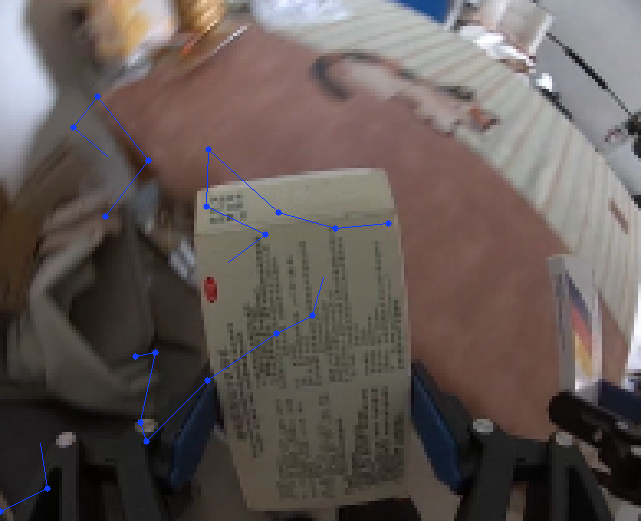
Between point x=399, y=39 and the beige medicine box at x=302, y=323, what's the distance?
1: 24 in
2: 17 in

1: 24 in

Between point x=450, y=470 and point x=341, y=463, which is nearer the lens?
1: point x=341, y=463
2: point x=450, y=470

2: point x=450, y=470

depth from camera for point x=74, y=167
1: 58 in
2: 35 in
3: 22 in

3: 22 in

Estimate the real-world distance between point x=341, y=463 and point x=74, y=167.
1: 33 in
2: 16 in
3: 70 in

1: 33 in

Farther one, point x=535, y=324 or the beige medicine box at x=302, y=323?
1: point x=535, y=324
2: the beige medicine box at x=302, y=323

1: point x=535, y=324

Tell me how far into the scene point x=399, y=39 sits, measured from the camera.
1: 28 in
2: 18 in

2: 18 in

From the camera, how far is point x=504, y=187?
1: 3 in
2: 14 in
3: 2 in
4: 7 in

2: 14 in

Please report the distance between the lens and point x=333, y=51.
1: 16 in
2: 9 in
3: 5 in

1: 16 in

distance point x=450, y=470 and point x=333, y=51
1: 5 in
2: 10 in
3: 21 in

3: 21 in

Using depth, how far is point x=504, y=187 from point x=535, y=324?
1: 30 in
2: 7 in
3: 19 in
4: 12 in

2: 7 in

